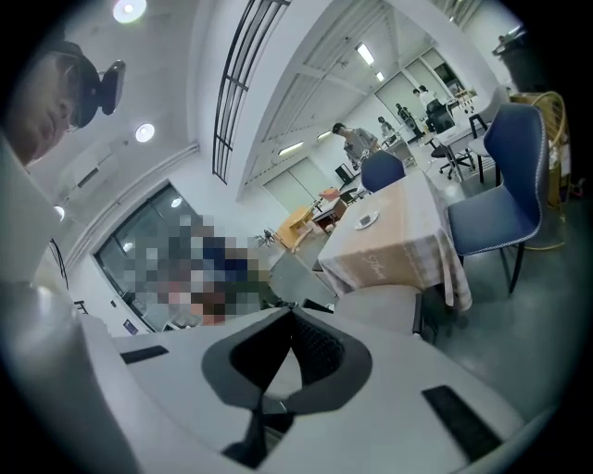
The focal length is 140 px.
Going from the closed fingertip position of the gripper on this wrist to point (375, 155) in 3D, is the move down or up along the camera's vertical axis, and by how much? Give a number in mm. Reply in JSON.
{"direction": "up", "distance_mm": 893}

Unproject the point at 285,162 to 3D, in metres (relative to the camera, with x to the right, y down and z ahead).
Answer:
(-0.315, -3.265, 5.485)

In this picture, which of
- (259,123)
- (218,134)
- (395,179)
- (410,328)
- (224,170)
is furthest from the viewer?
(224,170)

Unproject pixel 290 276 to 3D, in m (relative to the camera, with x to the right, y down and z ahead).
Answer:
(-0.057, 0.745, 2.764)

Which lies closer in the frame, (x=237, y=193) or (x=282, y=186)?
(x=237, y=193)

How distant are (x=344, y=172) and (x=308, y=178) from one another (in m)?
1.837

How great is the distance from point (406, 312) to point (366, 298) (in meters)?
0.208

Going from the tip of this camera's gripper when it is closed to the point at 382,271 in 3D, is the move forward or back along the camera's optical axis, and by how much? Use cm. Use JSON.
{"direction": "forward", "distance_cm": 45.0}

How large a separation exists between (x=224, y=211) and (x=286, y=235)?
2.156m

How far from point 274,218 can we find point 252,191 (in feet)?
4.037

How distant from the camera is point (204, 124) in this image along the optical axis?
8.935ft

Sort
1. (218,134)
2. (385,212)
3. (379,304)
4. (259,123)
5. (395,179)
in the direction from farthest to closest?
(218,134) → (259,123) → (395,179) → (385,212) → (379,304)

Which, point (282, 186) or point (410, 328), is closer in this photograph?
point (410, 328)

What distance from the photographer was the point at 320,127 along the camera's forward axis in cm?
423.1

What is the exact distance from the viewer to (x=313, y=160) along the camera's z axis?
6.601 metres

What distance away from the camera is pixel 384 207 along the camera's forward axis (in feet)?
2.238

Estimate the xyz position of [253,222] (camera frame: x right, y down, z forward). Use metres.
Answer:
(-1.301, -0.548, 4.455)

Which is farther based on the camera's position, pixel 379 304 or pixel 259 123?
pixel 259 123

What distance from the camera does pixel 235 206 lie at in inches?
168.33

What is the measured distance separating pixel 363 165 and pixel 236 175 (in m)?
3.062

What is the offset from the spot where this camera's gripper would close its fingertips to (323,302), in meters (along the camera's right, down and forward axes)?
(0.345, 0.644, 1.350)

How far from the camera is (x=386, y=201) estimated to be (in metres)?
0.709

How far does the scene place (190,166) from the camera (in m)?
3.692

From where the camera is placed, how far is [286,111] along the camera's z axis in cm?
237.5

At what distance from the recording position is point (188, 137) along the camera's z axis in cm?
311.8

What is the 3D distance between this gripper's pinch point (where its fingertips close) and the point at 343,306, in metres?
0.693

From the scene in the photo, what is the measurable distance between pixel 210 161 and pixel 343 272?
502.5cm
